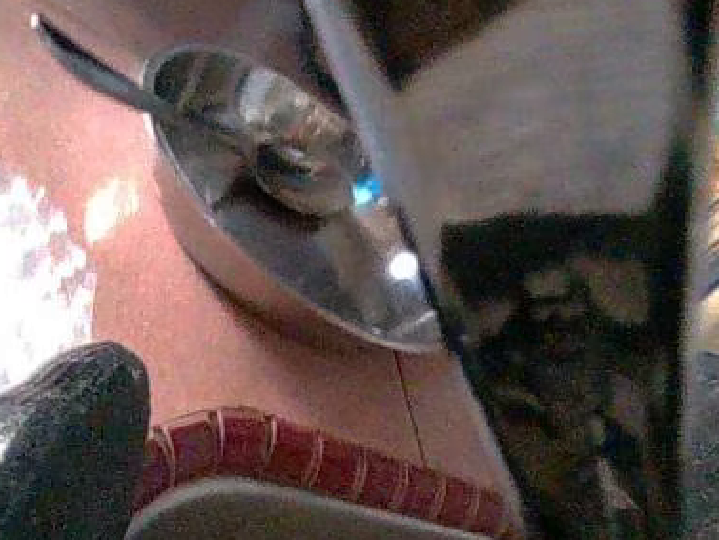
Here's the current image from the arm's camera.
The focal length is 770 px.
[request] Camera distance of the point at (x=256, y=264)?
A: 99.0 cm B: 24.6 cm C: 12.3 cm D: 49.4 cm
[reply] B
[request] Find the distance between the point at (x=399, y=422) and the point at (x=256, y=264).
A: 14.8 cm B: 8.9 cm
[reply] B
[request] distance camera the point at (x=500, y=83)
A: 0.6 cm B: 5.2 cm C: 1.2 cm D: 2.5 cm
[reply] B
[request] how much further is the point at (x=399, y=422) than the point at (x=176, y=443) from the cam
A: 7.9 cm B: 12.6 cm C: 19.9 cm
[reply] A
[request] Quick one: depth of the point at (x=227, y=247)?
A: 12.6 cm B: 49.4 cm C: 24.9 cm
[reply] C
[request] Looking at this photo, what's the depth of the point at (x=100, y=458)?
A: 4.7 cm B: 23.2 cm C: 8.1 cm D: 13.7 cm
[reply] C
